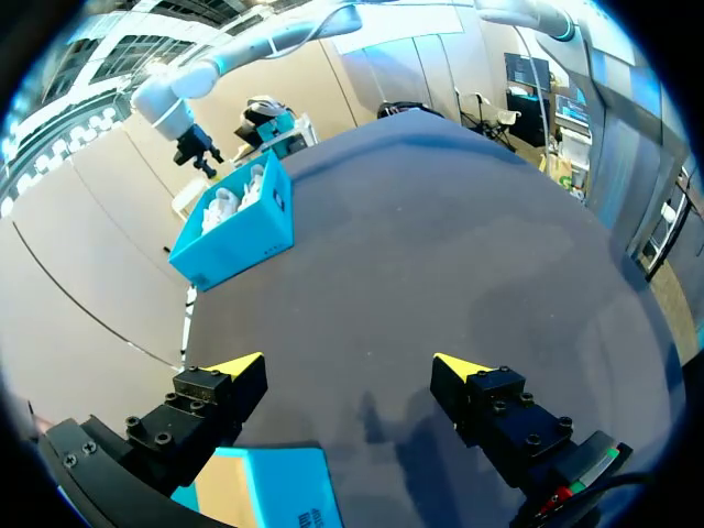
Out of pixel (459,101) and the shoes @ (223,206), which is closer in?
shoes @ (223,206)
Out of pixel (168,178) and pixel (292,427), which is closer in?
pixel (292,427)
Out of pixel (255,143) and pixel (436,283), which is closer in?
pixel (436,283)
